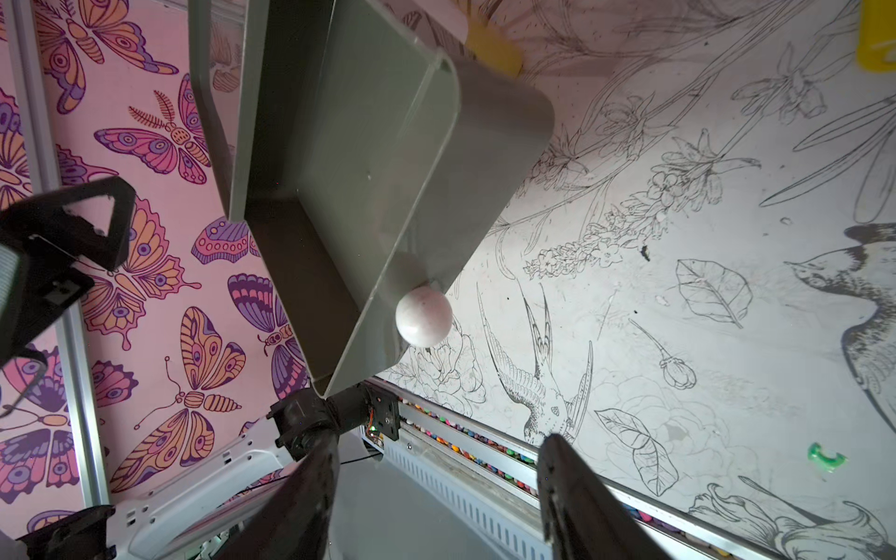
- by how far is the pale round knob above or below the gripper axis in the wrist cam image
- Up by 1.0 cm
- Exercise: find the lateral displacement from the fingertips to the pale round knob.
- Left by 0.8 cm
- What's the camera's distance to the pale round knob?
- Approximately 14.6 cm
